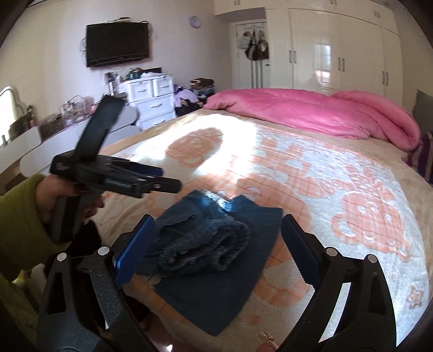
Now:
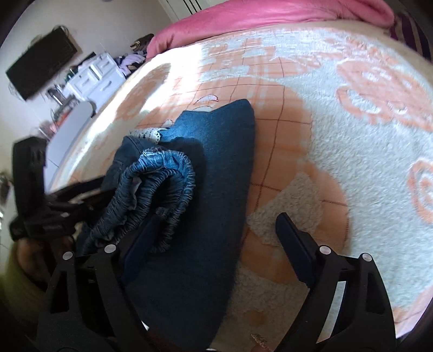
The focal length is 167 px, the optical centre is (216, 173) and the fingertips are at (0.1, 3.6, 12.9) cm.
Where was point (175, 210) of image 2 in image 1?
[233, 252]
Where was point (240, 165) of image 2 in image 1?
[269, 244]
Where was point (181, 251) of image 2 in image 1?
[226, 273]
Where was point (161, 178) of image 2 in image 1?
[228, 234]
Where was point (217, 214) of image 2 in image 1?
[250, 263]
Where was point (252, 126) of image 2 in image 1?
[280, 226]
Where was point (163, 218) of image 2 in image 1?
[223, 253]
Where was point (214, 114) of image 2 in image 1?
[262, 210]
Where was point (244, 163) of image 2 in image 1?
[270, 243]
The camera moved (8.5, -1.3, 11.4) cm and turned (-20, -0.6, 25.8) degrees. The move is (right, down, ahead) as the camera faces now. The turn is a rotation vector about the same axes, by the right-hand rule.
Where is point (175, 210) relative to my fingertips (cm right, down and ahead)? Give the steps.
In image 1: (233, 252)
Lens distortion: too large to triangulate
Depth: about 12.3 cm
Right of the camera = (x - centre x) * depth / focal length = (175 - 216) * 12.3 / 167 = -3.0 cm
Down from the camera = (y - centre y) * depth / focal length = (210 - 173) * 12.3 / 167 = 2.7 cm
From the fingertips = (right, down, depth) - fingertips = (-3.0, 2.7, 12.3) - (0.1, 3.6, 12.9) = (-3.1, -0.9, -0.6) cm
Would the fingertips close on that exact spot? maybe
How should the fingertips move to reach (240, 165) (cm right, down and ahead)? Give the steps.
In image 1: (269, 244)
Lens distortion: too large to triangulate
Depth: about 14.2 cm
Right of the camera = (x - centre x) * depth / focal length = (240 - 216) * 14.2 / 167 = 2.0 cm
Down from the camera = (y - centre y) * depth / focal length = (165 - 173) * 14.2 / 167 = -0.7 cm
From the fingertips = (right, down, depth) - fingertips = (2.0, -0.7, 14.2) - (0.1, 3.6, 12.9) = (1.9, -4.3, 1.3) cm
Would the fingertips close on that exact spot? no
